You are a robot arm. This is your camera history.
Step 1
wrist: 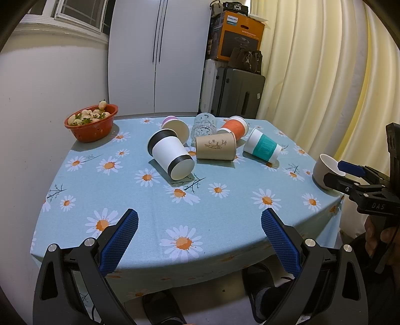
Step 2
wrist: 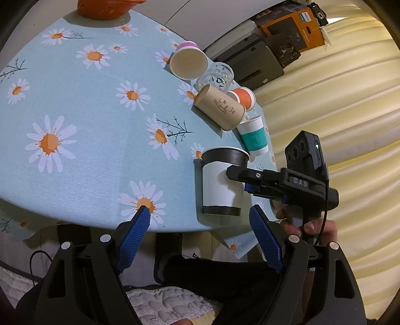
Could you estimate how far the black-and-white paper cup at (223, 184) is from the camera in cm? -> approx. 20.1 cm
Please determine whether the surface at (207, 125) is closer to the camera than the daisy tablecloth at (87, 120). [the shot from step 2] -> no
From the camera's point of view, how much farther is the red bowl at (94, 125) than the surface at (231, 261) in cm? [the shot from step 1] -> approx. 7.8 cm
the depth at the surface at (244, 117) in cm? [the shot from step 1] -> approx. 133.6 cm
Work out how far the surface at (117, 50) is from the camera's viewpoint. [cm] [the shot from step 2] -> approx. 18.1 cm
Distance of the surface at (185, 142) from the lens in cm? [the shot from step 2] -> approx. 24.3 cm
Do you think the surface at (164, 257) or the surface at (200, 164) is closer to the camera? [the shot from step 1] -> the surface at (164, 257)
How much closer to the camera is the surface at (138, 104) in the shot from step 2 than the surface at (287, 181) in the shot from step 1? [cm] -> 14.7 cm
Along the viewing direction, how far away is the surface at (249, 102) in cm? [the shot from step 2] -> approx. 36.5 cm
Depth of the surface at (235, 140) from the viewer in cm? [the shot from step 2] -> approx. 36.6 cm
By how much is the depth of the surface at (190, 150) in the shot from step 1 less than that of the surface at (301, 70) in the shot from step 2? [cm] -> 50.4 cm
